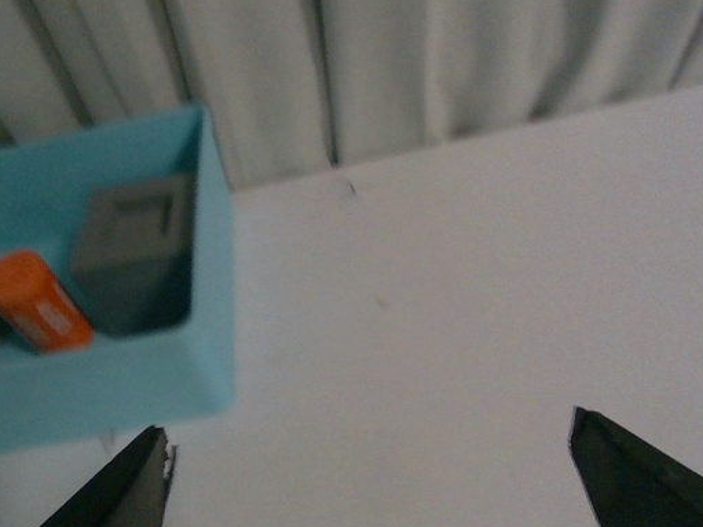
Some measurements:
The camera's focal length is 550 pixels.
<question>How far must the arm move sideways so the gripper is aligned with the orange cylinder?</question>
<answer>199 mm to the left</answer>
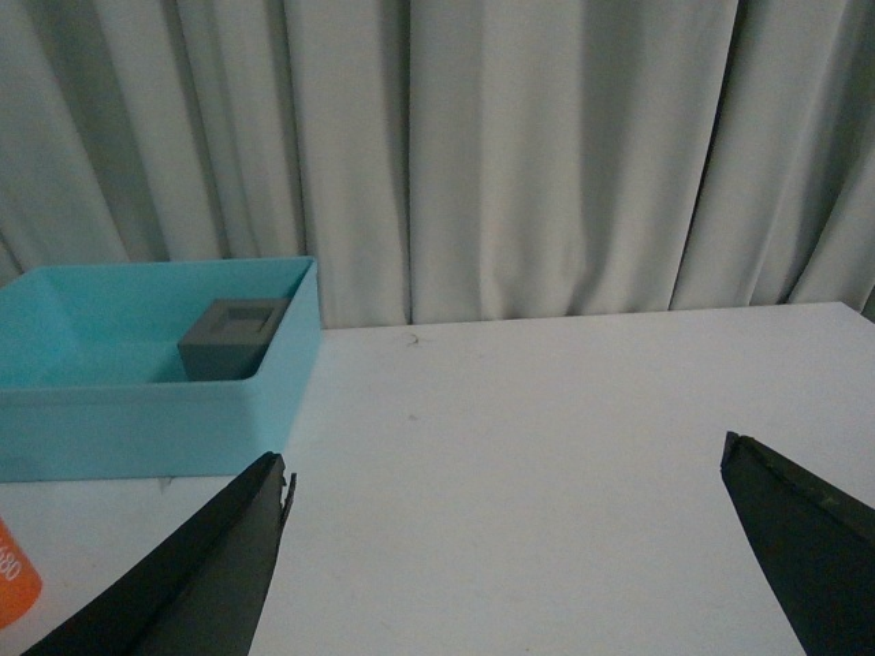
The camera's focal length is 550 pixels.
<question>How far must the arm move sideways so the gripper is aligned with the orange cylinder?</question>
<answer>280 mm to the left</answer>
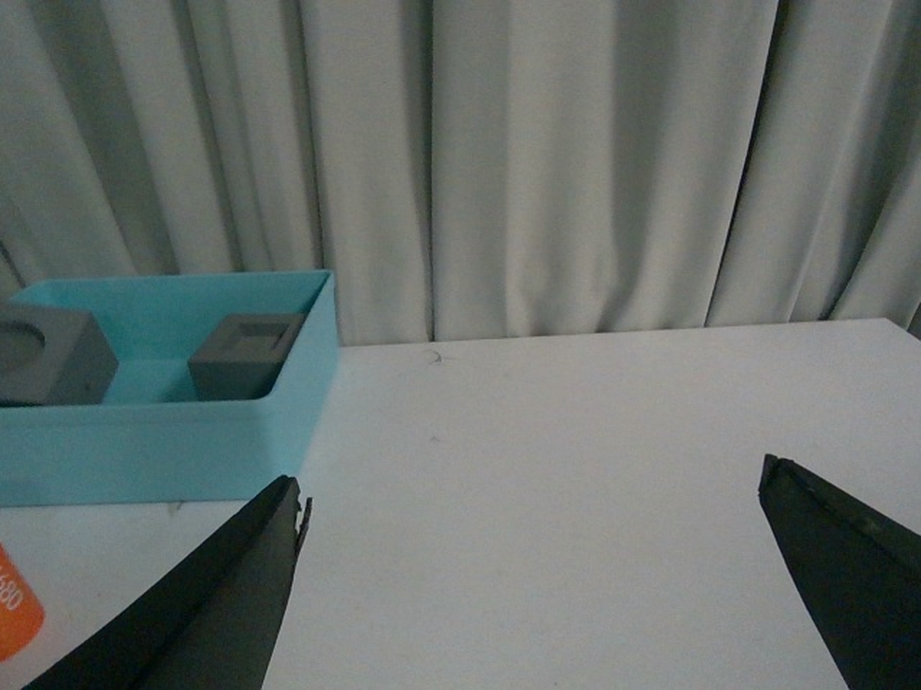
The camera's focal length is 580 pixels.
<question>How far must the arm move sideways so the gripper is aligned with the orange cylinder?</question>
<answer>280 mm to the left</answer>
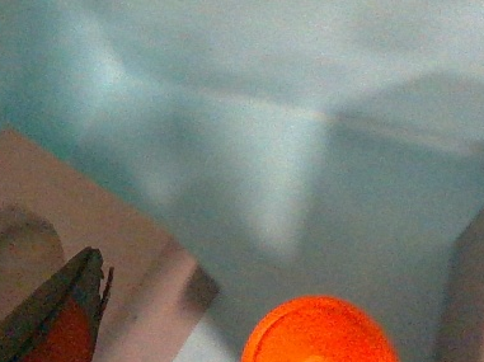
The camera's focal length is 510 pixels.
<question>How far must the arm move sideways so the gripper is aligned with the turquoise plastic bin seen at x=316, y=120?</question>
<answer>28 mm to the right</answer>
